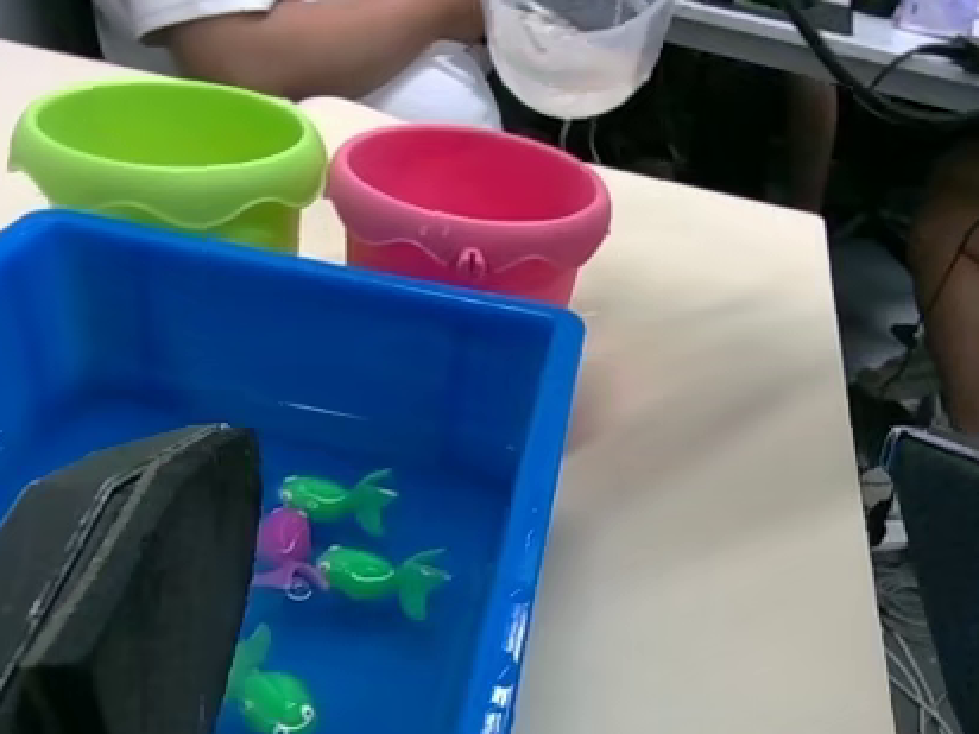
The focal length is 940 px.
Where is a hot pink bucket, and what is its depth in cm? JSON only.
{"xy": [419, 229], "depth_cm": 33.5}
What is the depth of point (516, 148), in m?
0.422
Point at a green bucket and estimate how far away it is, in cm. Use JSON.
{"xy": [196, 176], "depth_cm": 33.2}
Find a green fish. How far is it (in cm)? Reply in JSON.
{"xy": [364, 576], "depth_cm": 28.2}
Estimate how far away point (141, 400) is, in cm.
34.2
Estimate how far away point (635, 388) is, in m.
0.439
